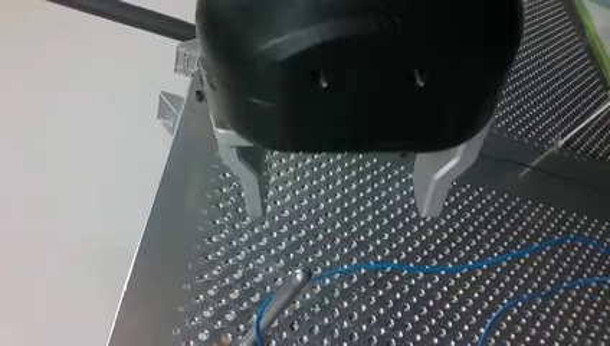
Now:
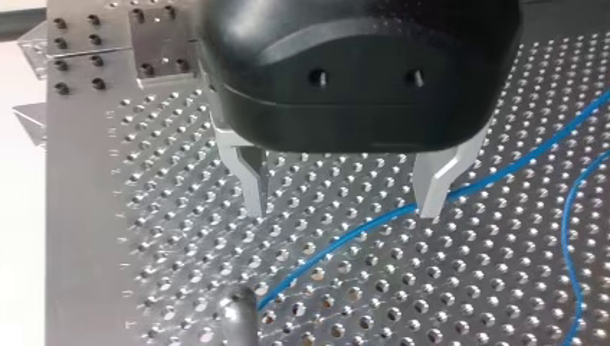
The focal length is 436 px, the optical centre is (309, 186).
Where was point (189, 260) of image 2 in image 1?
[236, 262]
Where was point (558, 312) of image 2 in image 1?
out of view
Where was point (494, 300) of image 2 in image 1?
out of view
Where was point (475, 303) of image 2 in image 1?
out of view
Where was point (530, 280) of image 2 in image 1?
out of view
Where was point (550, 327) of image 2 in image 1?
out of view
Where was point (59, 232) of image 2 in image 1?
[163, 206]
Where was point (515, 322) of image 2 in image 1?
out of view
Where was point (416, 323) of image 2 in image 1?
out of view
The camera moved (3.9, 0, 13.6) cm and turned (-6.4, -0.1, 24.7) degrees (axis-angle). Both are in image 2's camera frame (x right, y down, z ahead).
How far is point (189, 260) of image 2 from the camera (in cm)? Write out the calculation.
Same point in image 1: (236, 262)
Lens distortion: small
With the camera's turn undone = (236, 262) rotated by (6.4, 0.1, -24.7) degrees = (266, 237)
Disparity in x = 266 - 189 = 77 px
Pixels from centre = 266 - 309 = -43 px
Depth = (focal length * move right - pixels from centre * move ahead) / disparity = (436 * 3.9 - (-43) * 13.6) / 77 = (1700.4 - (-584.8)) / 77 = 2285.2 / 77 = 29.7 cm
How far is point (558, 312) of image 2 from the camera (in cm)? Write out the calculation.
Same point in image 1: out of view, so can't triangulate
Depth by eye ~ 30.1 cm
